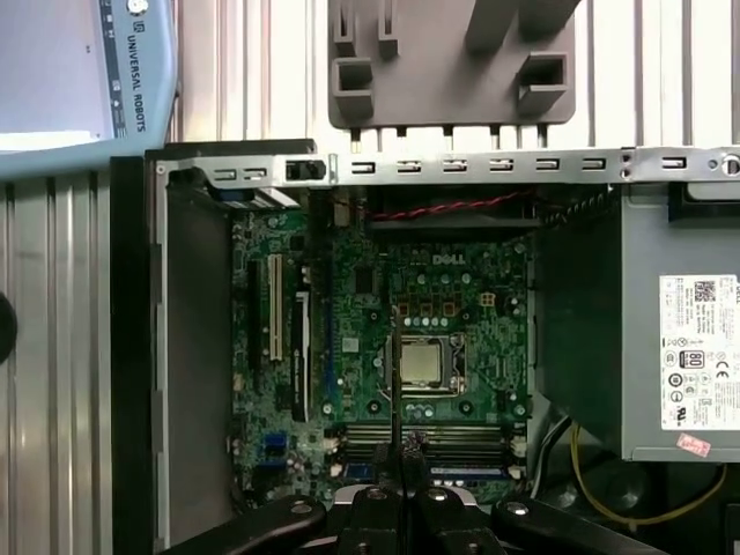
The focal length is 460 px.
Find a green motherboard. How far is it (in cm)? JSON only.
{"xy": [315, 324], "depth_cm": 31.7}
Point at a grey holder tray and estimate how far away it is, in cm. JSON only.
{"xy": [412, 63], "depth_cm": 38.6}
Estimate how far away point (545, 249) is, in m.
0.353
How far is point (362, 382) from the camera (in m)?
0.377
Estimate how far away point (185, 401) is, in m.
0.268
